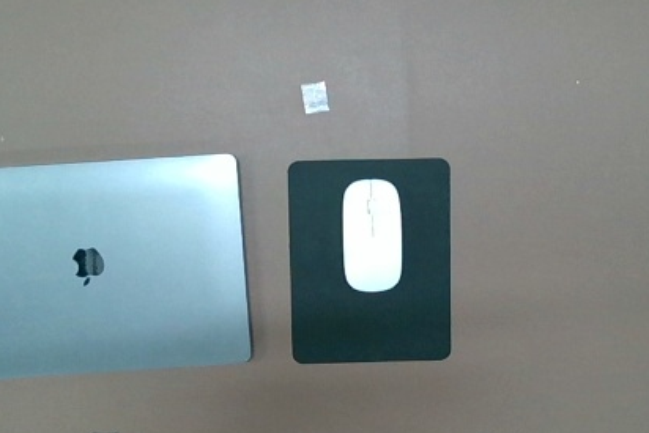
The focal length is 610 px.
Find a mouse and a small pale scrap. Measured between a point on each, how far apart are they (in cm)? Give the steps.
Mouse: at (370, 213), depth ≈ 61.7 cm
Small pale scrap: at (314, 92), depth ≈ 60.9 cm
Gap in the image plane ≈ 13.3 cm
Depth gap = 61.7 − 60.9 = 0.8 cm
Straight-line distance = √(gap in the image plane² + depth gap²) = √(13.3² + 0.8²) = 13.3 cm
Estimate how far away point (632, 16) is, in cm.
61.0
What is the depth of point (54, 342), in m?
0.61
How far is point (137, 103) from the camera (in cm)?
60.6
